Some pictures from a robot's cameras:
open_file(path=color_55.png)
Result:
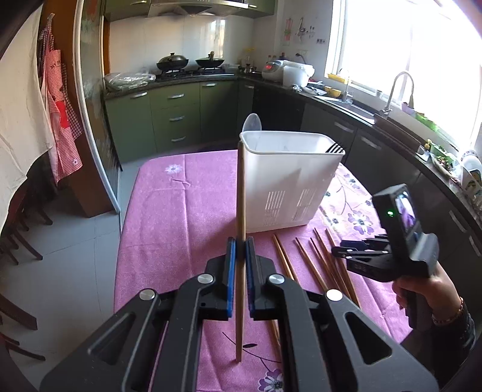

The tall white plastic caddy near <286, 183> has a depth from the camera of 24.1 centimeters.
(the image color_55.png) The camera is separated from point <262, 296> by 7.1 centimeters.
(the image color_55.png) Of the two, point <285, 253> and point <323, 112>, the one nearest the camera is point <285, 253>.
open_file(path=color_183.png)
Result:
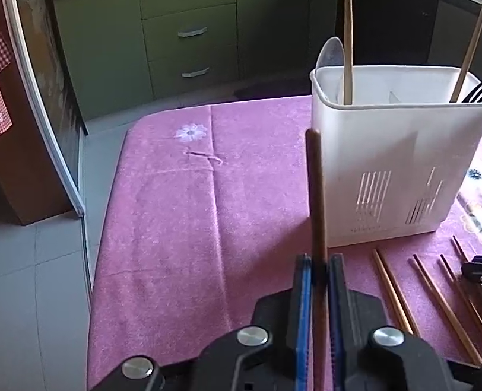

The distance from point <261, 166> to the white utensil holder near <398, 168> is 19.3 centimeters.
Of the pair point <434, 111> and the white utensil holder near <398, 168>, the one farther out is the white utensil holder near <398, 168>.
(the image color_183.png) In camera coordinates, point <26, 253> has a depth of 128.2 centimeters.
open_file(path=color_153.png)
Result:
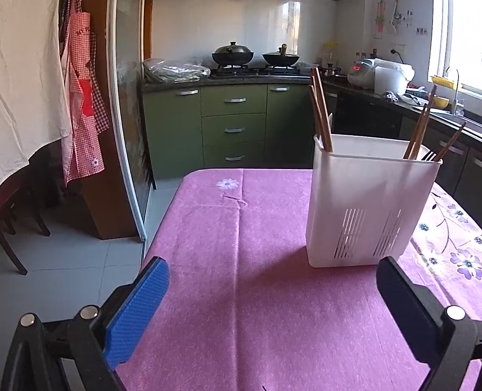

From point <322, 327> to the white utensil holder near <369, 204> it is 14.1 centimeters.
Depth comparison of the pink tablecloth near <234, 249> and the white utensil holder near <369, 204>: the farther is the pink tablecloth.
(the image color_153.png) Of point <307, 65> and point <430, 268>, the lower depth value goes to point <430, 268>.
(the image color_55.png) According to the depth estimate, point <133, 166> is 164.4 centimeters from the camera.
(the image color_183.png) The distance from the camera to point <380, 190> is 28.1 centimeters.
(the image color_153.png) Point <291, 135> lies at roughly 190.1 centimeters from the camera.
